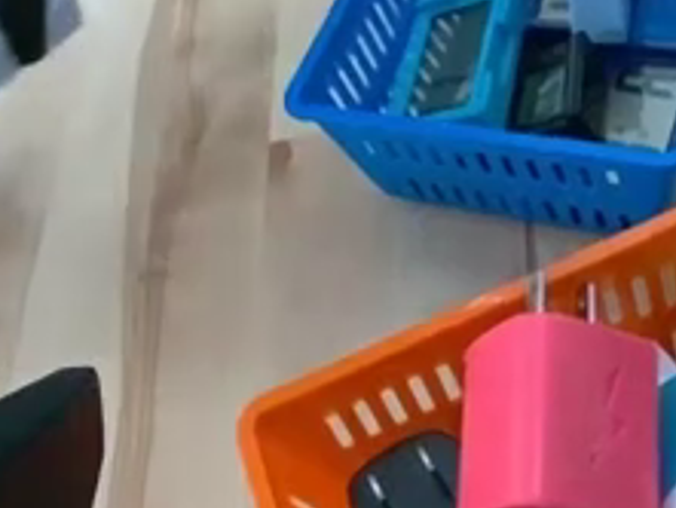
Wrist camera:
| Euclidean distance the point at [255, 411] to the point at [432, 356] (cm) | 4 |
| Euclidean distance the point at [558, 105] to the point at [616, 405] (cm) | 13 |
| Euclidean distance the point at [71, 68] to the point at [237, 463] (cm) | 20 |
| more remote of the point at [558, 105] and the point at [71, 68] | point at [71, 68] |
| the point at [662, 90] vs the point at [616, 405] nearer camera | point at [616, 405] |
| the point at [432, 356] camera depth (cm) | 22 |
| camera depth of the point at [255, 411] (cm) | 22 |
